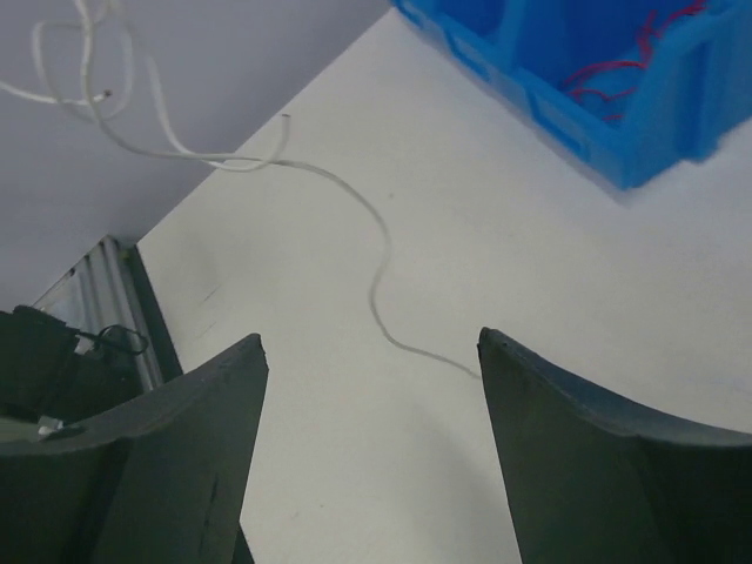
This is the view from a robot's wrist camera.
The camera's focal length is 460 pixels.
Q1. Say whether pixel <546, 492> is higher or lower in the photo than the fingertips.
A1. Lower.

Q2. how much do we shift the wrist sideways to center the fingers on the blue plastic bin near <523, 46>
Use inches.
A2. 4.6 inches to the right.

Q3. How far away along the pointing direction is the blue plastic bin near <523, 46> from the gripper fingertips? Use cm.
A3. 30.0 centimeters.

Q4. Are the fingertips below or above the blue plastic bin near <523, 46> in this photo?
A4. Below.

